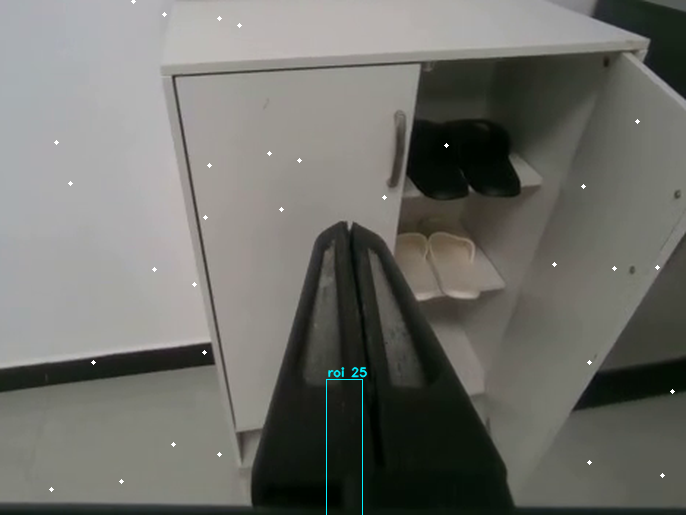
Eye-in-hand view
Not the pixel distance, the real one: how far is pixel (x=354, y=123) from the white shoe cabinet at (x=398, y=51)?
62 millimetres

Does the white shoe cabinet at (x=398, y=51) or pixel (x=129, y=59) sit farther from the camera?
Pixel (x=129, y=59)

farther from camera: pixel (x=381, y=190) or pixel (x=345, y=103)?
Pixel (x=381, y=190)

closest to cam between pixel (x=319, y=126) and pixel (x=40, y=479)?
Pixel (x=319, y=126)

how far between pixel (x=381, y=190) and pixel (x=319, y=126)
89 millimetres

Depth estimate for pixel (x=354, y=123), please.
391 millimetres

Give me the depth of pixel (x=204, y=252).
426 millimetres

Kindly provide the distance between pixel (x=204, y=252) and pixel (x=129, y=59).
255 millimetres

